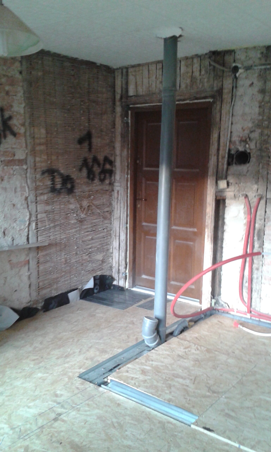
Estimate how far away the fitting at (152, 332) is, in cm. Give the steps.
Edge pixels: (148, 316), (152, 348)
True size ≈ 27.1 cm
Size in the image = √((152 - 148)² + (348 - 316)²) = 32 px
Focal length ≈ 380 px
Distance = focal length × true size / size in the image = 380 × 27.1 / 32 = 321.8 cm
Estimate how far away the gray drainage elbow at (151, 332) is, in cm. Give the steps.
Edge pixels: (149, 316), (152, 348)
True size ≈ 26.9 cm
Size in the image = √((152 - 149)² + (348 - 316)²) = 32 px
Distance = focal length × true size / size in the image = 380 × 26.9 / 32 = 319.4 cm
